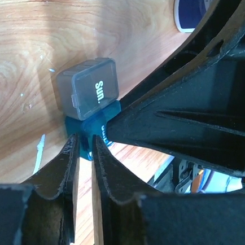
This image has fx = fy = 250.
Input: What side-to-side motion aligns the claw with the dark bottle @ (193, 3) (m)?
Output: 0.103 m right.
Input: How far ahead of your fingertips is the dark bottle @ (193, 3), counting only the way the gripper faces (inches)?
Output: 5.9 in.
